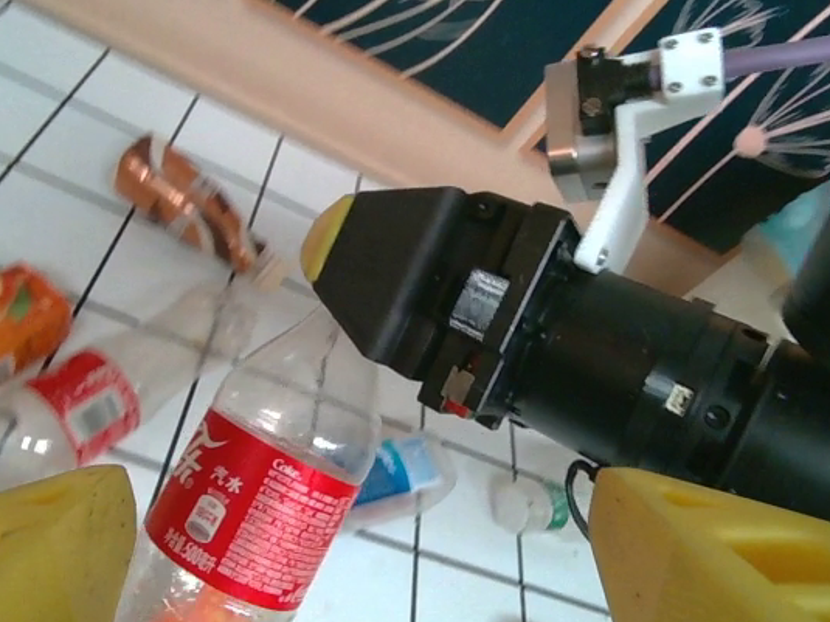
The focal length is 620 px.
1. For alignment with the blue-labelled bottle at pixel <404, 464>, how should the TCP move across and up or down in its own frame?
right by 3.3 centimetres / down by 24.4 centimetres
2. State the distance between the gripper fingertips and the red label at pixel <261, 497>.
10.7 centimetres
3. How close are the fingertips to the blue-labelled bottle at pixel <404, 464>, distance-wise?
35.9 centimetres
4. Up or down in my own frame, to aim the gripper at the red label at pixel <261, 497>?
down
